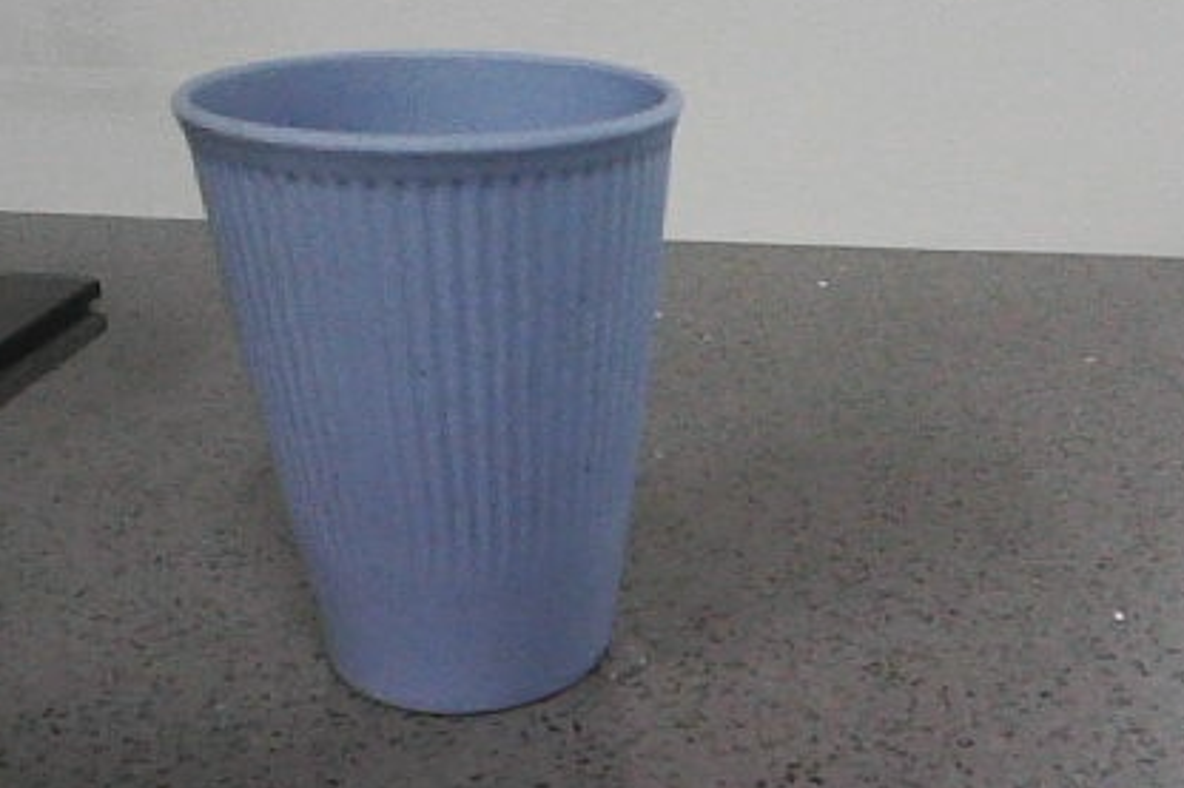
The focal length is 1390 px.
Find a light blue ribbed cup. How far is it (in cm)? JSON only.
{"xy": [448, 376], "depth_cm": 22.1}
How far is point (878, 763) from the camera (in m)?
0.25
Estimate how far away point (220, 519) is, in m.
0.33
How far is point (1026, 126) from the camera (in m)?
0.52
